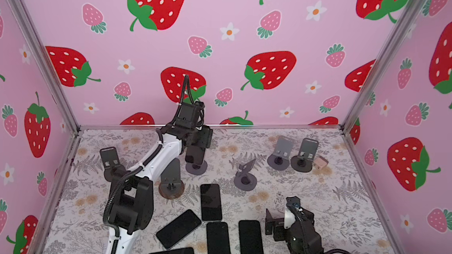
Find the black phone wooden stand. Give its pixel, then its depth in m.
(187, 221), 0.952 m
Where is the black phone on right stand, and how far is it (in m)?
(251, 248), 0.894 m
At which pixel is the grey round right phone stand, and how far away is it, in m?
(279, 159), 1.104 m
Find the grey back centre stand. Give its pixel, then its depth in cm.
(200, 168), 110.6 cm
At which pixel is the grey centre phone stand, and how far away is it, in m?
(244, 179), 1.043 m
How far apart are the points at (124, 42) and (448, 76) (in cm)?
96.6
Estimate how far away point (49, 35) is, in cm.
95.8
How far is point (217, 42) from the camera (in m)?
0.978
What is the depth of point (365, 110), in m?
1.158
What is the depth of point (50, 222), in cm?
98.1
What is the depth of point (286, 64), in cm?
105.2
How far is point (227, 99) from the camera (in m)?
1.173
